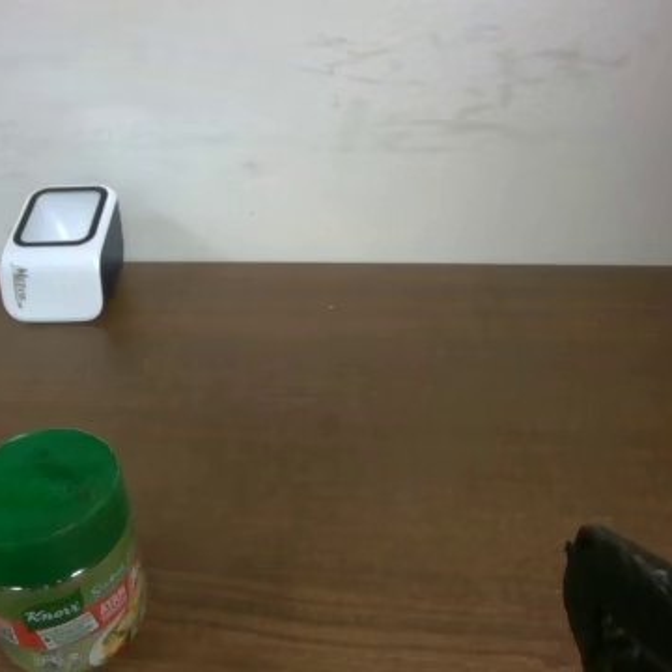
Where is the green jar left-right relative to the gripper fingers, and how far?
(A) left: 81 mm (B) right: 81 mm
A
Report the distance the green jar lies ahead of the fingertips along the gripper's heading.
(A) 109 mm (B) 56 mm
A
